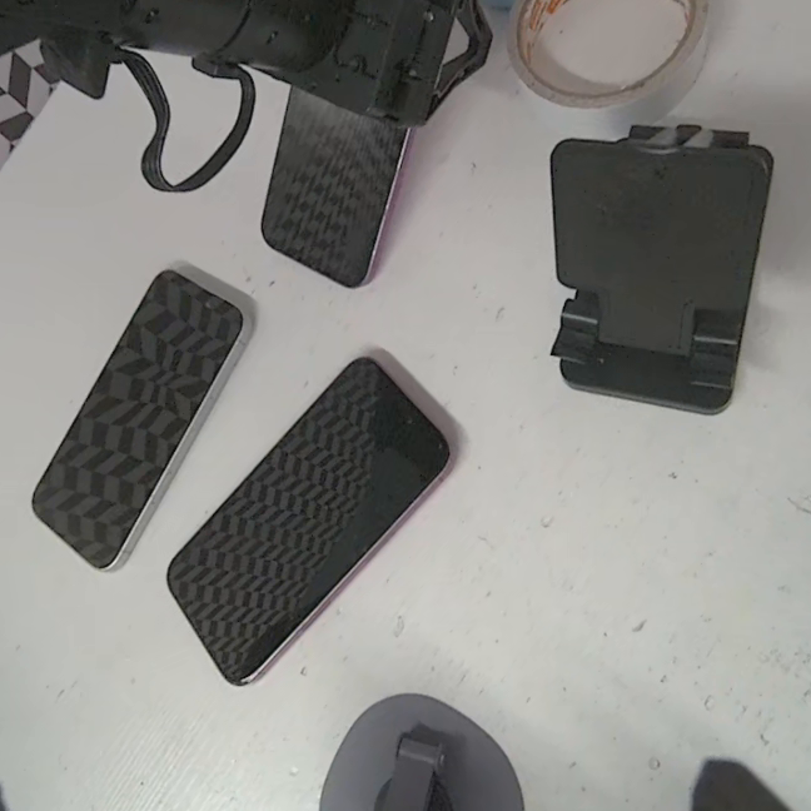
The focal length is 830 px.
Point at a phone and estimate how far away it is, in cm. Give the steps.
Position in the image: (339, 479)
Edge pixels: (198, 637), (411, 399)
Apparent size = sqrt((411 - 198)**2 + (637 - 399)**2) = 319 px
Real size ~ 14.5 cm
Depth = focal length * real size / apparent size = 830 * 14.5 / 319 = 37.7 cm
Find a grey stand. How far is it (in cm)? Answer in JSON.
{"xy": [423, 807], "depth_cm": 32.0}
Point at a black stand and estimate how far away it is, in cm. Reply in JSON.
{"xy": [656, 198], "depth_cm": 28.3}
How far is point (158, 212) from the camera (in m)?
0.490
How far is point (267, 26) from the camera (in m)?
0.306
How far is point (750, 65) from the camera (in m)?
0.384
